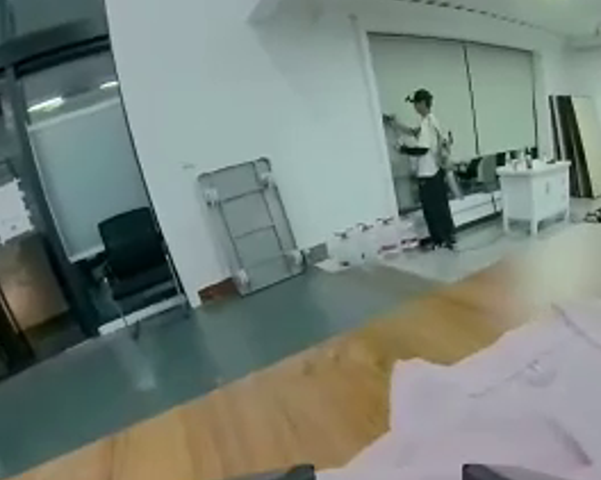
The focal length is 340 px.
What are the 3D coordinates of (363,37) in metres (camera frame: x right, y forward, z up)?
(0.571, 3.446, 2.164)

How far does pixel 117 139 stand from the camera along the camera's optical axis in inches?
121.54

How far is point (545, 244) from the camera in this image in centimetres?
47.9

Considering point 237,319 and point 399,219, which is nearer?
point 237,319

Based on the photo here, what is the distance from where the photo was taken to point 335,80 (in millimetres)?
3422

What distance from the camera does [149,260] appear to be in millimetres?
2994

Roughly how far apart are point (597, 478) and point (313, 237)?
334.7 centimetres

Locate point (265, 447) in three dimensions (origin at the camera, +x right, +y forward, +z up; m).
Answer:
(-0.033, 0.238, -0.156)

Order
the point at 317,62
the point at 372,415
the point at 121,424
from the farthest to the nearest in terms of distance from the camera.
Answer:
the point at 317,62 → the point at 121,424 → the point at 372,415

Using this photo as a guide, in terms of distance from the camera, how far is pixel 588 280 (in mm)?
328

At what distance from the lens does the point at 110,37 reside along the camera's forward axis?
2.662 meters

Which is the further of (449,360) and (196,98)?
(196,98)

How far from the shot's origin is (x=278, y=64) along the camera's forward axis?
3200 millimetres

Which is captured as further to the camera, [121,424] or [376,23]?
[376,23]

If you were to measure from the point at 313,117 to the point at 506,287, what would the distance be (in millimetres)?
3254

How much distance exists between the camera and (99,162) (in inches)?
120.10

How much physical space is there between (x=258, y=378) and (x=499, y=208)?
4.845m

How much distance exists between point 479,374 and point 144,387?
7.415 feet

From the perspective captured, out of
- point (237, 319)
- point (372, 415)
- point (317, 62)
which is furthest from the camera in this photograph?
point (317, 62)

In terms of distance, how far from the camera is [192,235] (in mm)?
3066

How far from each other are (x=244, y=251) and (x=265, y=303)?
556 mm

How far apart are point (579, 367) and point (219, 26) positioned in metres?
3.544

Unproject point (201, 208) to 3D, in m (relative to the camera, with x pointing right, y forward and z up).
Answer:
(-0.862, 3.079, 0.285)
